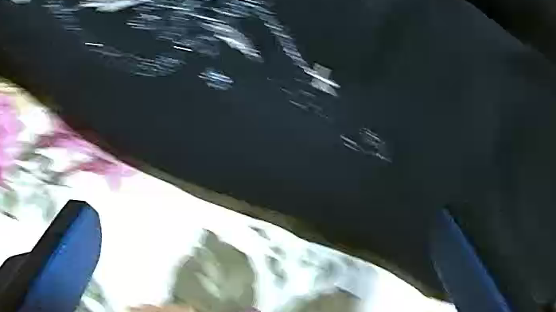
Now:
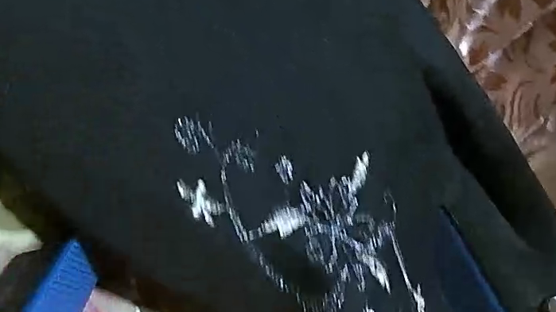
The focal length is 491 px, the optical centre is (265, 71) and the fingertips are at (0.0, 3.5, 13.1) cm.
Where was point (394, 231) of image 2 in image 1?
[265, 7]
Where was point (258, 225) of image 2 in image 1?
[76, 4]
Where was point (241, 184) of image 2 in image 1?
out of view
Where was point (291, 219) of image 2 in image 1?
[121, 0]
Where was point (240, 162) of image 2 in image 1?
out of view
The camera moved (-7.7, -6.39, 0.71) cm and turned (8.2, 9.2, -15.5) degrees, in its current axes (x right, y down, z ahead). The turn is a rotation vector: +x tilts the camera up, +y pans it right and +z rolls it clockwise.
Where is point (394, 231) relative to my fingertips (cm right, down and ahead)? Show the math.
Match in image 1: (265, 7)
Lens distortion: large, but it mostly cancels out here
Corrected for the turn = (265, 7) rotated by (-8.2, -9.2, 15.5) degrees = (194, 68)
Disparity in x = 194 - 394 = -200 px
Pixels from centre = 194 - 265 = -71 px
Depth = (focal length × move right - pixels from centre × move ahead) / disparity = (491 × (-7.7) - (-71) × 0.71) / (-200) = (-3780.7 - (-50.41)) / (-200) = -3730.29 / (-200) = 18.7 cm
Right of the camera ≈ 5.2 cm
Down from the camera ≈ 6.5 cm
Offset = (right, down, depth) - fingertips = (5.2, 6.5, 18.7) - (0.0, 3.5, 13.1) = (5.2, 3.0, 5.6) cm
Is that point where the fingertips would close? no
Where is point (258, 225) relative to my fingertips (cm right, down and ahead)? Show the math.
Match in image 1: (76, 4)
Lens distortion: large, but it mostly cancels out here
Corrected for the turn = (76, 4) rotated by (-8.2, -9.2, 15.5) degrees = (1, 10)
Disparity in x = 1 - 258 = -257 px
Pixels from centre = 1 - 265 = -264 px
Depth = (focal length × move right - pixels from centre × move ahead) / disparity = (491 × (-7.7) - (-264) × 0.71) / (-257) = (-3780.7 - (-187.44)) / (-257) = -3593.26 / (-257) = 14.0 cm
Right of the camera = (x - centre x) × depth / focal length = (258 - 265) × 14.0 / 491 = -0.2 cm
Down from the camera = (y - centre y) × depth / focal length = (225 - 71) × 14.0 / 491 = 4.4 cm
Offset = (right, down, depth) - fingertips = (-0.2, 4.4, 14.0) - (0.0, 3.5, 13.1) = (-0.2, 0.9, 0.9) cm
Is that point where the fingertips would close? maybe
